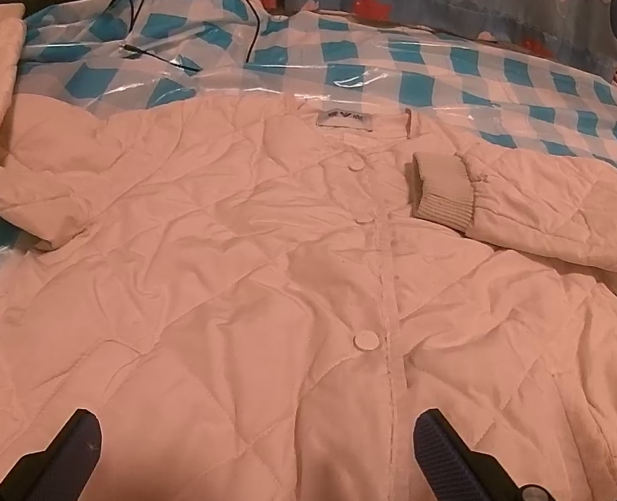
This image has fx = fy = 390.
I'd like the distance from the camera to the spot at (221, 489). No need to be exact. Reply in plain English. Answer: The spot at (221, 489) sits about 0.15m away.
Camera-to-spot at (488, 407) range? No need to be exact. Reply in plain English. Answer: About 0.17m from the camera.
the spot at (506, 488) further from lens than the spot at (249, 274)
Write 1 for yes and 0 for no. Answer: 0
